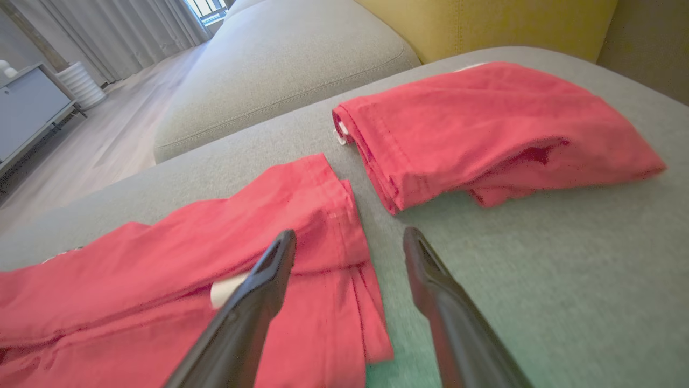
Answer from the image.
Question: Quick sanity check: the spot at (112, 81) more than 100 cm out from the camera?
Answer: Yes.

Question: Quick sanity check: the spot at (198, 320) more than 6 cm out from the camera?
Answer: Yes.

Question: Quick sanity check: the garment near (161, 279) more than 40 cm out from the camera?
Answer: No.

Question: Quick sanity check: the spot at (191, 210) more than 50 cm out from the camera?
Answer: No.

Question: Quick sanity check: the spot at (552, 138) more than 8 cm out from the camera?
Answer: Yes.

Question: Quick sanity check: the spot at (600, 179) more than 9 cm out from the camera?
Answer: Yes.

